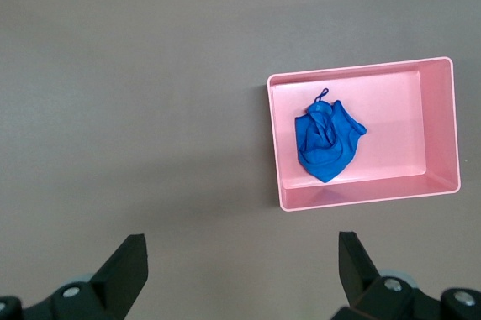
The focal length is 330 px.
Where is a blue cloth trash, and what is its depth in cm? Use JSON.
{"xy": [328, 133], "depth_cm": 62.5}
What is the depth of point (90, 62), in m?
0.643
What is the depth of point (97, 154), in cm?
65.8
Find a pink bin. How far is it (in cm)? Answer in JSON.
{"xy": [403, 100], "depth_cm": 65.0}
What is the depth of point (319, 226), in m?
0.671
